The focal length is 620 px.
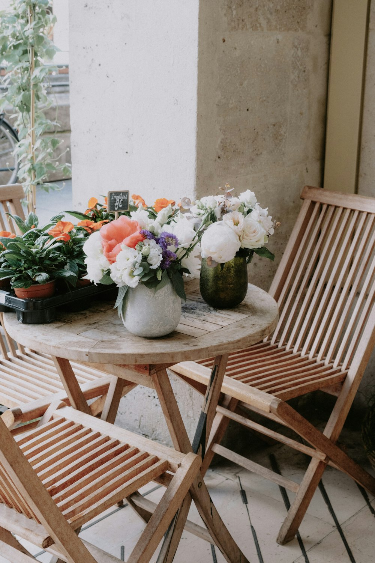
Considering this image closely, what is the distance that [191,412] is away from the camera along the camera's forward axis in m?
2.83

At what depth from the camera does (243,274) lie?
195cm

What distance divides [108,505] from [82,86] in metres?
2.01

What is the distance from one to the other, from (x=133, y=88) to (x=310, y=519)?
198 centimetres

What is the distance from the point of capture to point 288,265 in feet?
9.40

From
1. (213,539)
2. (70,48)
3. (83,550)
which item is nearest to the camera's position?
(83,550)

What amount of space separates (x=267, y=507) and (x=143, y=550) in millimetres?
1057

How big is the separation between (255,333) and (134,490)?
1.81ft

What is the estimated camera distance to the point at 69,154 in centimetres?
759

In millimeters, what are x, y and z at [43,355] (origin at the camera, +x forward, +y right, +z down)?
(2609, -606, 311)

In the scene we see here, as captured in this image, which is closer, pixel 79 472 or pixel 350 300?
pixel 79 472

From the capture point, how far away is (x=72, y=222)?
14.1 feet

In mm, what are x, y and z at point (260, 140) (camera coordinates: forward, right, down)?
(2838, 333, -643)

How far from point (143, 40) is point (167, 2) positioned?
201mm

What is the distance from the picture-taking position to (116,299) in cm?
186

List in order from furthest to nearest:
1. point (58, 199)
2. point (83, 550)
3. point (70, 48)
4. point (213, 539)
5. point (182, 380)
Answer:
1. point (58, 199)
2. point (70, 48)
3. point (182, 380)
4. point (213, 539)
5. point (83, 550)

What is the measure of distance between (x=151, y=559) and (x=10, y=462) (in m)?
1.16

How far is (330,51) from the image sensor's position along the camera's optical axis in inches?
120

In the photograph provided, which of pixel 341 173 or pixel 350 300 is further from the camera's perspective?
pixel 341 173

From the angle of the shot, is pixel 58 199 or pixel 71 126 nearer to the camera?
pixel 71 126

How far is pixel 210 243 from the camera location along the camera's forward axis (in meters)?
1.78

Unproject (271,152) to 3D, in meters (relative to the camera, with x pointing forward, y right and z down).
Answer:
(2.91, 0.39, -0.61)

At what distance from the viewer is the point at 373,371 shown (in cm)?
320
